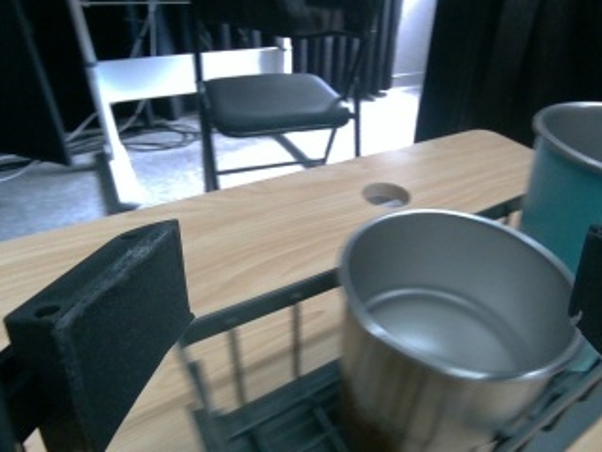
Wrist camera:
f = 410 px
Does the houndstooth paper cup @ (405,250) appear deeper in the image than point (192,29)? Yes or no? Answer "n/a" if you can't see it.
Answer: n/a
